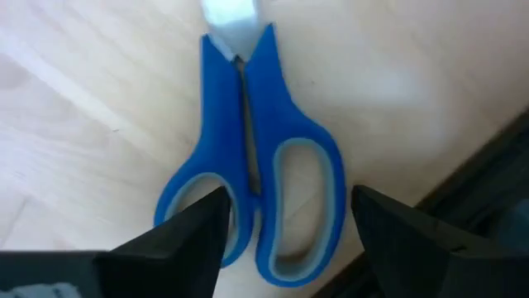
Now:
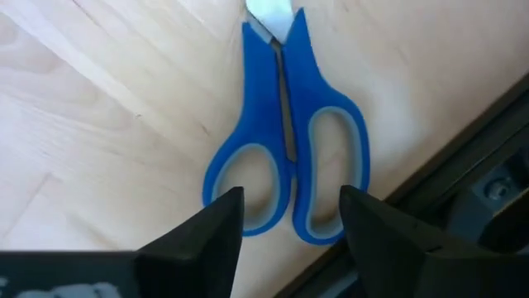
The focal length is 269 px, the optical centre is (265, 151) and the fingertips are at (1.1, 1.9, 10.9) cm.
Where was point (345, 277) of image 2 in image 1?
out of view
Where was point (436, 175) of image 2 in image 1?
[463, 192]
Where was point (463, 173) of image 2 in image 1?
[497, 189]
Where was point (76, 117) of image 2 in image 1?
[49, 136]
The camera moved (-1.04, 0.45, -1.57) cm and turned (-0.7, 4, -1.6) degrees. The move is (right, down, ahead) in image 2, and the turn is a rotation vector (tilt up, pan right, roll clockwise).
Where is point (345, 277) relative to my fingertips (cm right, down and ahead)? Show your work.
Match in image 1: out of view, so can't triangulate
Estimated depth ≈ 13.4 cm
Right of the camera ≈ 4.1 cm
Down from the camera ≈ 6.4 cm
From the fingertips = (right, down, depth) - fingertips = (4.1, 6.4, 13.4) - (1.1, 1.9, 10.9) = (3.0, 4.5, 2.5) cm
Would the fingertips close on that exact spot? no
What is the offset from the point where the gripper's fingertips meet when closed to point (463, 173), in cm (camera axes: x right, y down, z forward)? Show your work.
Match in image 1: (497, 189)
Lens distortion: small
With the camera's turn undone = (497, 189) rotated by (0.7, -4, 1.6) degrees = (465, 190)
Shift in y = 190 - 173 = 17 px
Pixels from centre = 190 - 151 = 39 px
Depth = (focal length · move down - pixels from centre · move ahead) / shift = (269 · 0.45 - 39 · (-1.57)) / 17 = (121.05 - (-61.23)) / 17 = 182.28 / 17 = 10.7 cm
Right of the camera = (x - centre x) · depth / focal length = (463 - 265) · 10.7 / 269 = 7.9 cm
Down from the camera = (y - centre y) · depth / focal length = (173 - 151) · 10.7 / 269 = 0.9 cm
From the fingertips = (right, down, depth) - fingertips = (7.9, 0.9, 10.7) - (1.1, 1.9, 10.9) = (6.8, -1.0, -0.2) cm
Would the fingertips close on that exact spot? no
